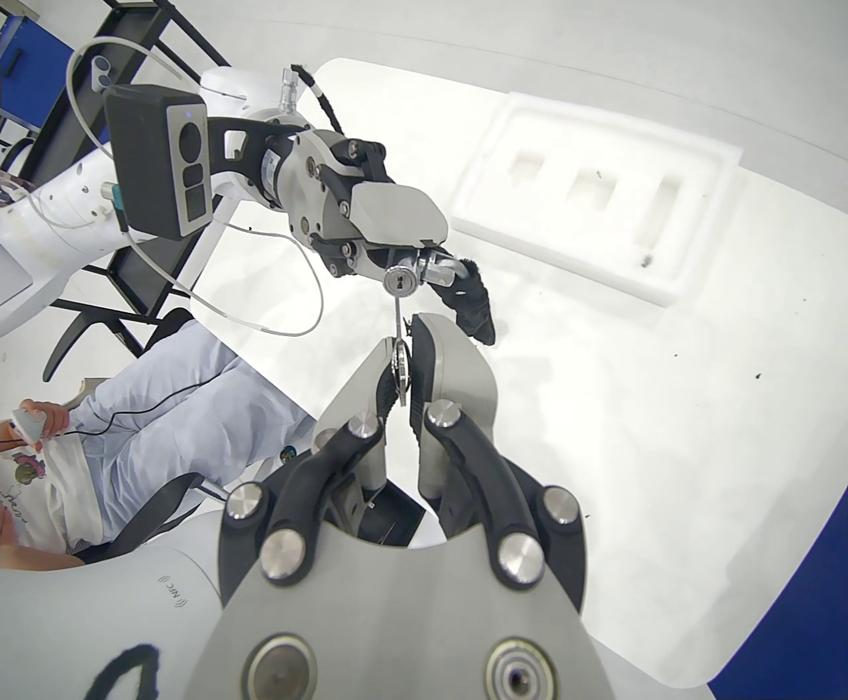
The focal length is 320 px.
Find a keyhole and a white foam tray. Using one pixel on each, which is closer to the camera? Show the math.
Keyhole: at (400, 282), depth ≈ 16.4 cm
White foam tray: at (595, 191), depth ≈ 40.1 cm
Depths: 16.4 < 40.1
Closer to the camera: keyhole
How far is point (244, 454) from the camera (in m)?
0.694
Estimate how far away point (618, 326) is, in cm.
39.8
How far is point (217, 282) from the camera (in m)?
0.619
